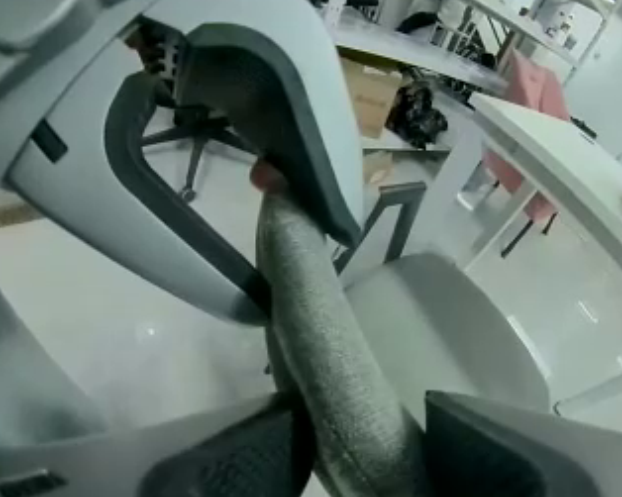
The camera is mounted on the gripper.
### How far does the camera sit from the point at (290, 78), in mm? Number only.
89

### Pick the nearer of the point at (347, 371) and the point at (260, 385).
point at (347, 371)

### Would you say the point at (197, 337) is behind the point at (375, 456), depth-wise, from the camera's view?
Yep

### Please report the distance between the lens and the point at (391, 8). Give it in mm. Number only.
3607

